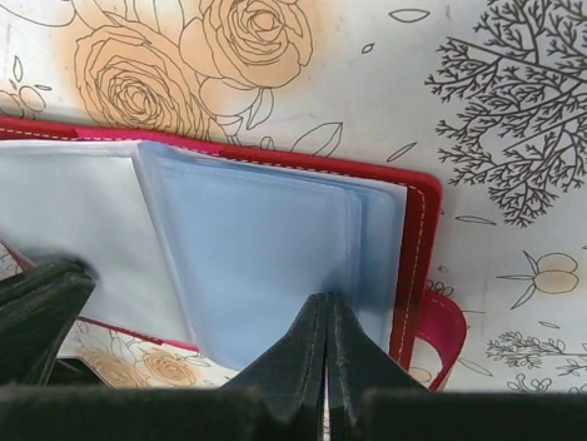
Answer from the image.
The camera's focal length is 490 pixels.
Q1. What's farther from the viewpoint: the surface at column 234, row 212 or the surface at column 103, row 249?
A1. the surface at column 103, row 249

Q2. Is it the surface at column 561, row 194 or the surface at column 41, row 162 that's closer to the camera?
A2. the surface at column 561, row 194

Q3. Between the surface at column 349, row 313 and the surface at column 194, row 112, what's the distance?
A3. 6.6 cm

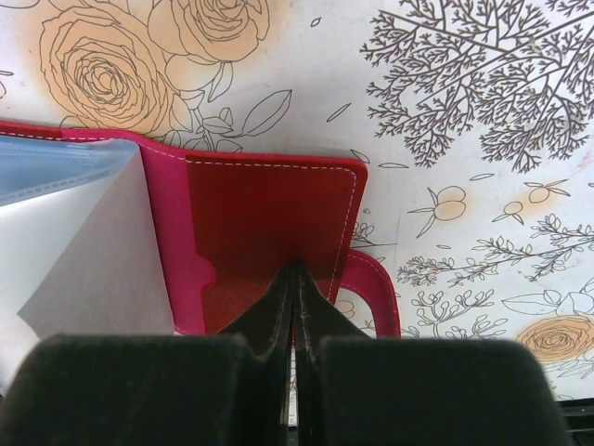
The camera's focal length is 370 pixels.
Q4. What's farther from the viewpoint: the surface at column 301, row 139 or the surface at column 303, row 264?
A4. the surface at column 303, row 264

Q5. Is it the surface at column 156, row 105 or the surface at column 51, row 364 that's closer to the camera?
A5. the surface at column 51, row 364

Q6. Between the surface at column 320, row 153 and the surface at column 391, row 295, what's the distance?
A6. 7.1 cm

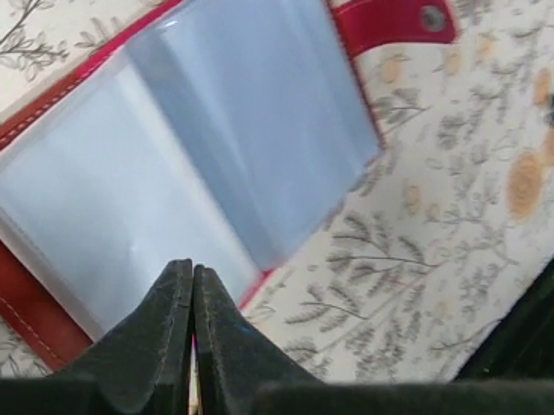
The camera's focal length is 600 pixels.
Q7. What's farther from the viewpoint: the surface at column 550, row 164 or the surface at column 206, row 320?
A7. the surface at column 550, row 164

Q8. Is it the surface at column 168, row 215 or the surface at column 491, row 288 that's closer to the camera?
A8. the surface at column 168, row 215

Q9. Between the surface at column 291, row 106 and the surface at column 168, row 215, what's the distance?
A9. 5.9 cm

